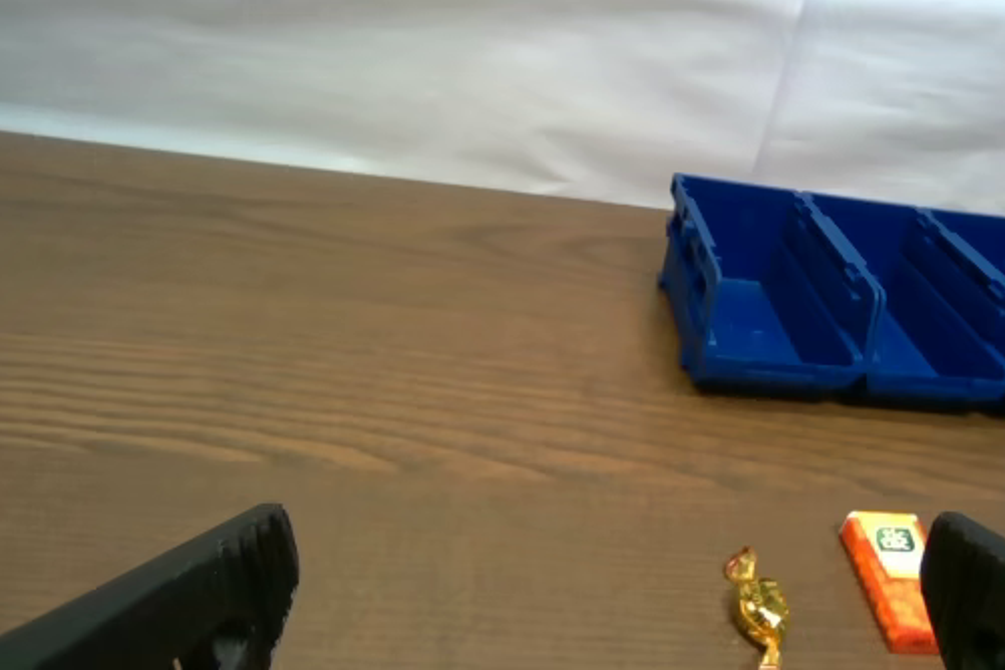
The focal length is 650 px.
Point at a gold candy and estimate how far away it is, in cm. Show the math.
Location: (759, 596)
Edges: (737, 619), (782, 597)
Span in the image = sqrt((782 - 737)^2 + (619 - 597)^2) = 50 px
Physical span: about 2.2 cm
Distance = focal length * physical span / span in the image = 650 * 2.2 / 50 = 28.6 cm
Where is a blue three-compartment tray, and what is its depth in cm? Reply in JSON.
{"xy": [843, 295], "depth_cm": 40.1}
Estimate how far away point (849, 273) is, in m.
0.39
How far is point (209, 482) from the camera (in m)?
0.29
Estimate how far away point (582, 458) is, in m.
0.34
